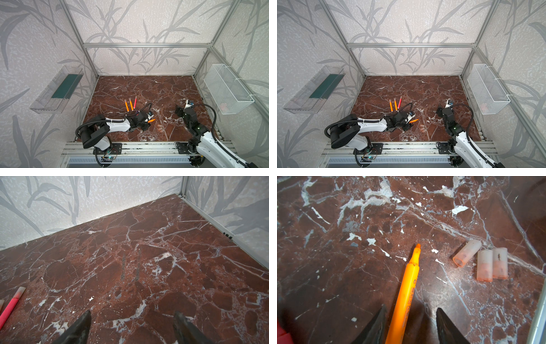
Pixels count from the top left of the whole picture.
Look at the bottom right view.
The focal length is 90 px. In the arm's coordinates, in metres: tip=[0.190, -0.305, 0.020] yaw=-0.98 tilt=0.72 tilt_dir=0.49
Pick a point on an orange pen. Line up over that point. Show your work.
Orange pen: at (408, 280)
Going straight down, the gripper lands at: (409, 313)
Error right in the image ≈ -0.002 m
Error up in the image ≈ 0.031 m
Image right, in the arm's axes = (cos(yaw), sin(yaw)) = (cos(-0.98), sin(-0.98)) = (0.557, -0.830)
Image up, in the arm's axes = (-sin(yaw), cos(yaw)) = (0.830, 0.557)
Move = error right × image right + error up × image up = -0.002 × (0.557, -0.830) + 0.031 × (0.830, 0.557) = (0.025, 0.019) m
Goal = tip + move = (0.190, -0.305) + (0.025, 0.019) = (0.215, -0.286) m
Length of the move = √(0.025² + 0.019²) = 0.031 m
Lined up to begin with (within 0.02 m)? 0.031 ≥ 0.02, so no
